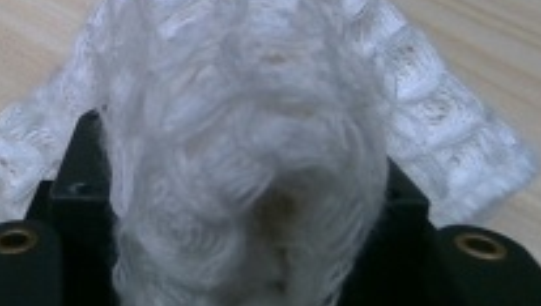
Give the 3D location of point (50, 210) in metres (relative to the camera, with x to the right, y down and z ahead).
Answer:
(-0.028, 0.008, 0.070)

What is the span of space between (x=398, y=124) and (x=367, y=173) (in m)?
0.031

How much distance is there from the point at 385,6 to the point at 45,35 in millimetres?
91

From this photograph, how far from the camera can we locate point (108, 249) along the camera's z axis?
2.87 inches

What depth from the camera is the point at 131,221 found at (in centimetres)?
6.9

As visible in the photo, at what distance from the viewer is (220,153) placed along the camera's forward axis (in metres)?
0.065

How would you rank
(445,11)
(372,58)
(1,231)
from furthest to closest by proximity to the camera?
(445,11) > (372,58) > (1,231)

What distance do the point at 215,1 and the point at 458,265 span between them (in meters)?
0.045

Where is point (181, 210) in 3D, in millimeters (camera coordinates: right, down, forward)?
(-10, 7, 66)

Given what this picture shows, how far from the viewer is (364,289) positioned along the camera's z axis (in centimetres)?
8.1

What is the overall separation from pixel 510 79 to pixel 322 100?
0.372 ft

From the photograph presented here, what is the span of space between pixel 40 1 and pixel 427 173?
0.112 metres

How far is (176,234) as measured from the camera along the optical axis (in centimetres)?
6.7

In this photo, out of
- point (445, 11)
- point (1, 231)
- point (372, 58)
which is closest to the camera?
point (1, 231)

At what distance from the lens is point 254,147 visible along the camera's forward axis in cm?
6.5

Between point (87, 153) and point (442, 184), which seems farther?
point (442, 184)

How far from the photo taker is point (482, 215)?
107mm

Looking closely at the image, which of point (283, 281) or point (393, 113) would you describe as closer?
point (283, 281)

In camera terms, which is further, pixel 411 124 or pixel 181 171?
pixel 411 124

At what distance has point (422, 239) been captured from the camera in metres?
0.078

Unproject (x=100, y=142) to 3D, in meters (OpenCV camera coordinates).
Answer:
(-0.025, -0.001, 0.082)

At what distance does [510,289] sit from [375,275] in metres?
0.017

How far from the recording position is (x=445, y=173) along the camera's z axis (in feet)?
0.338
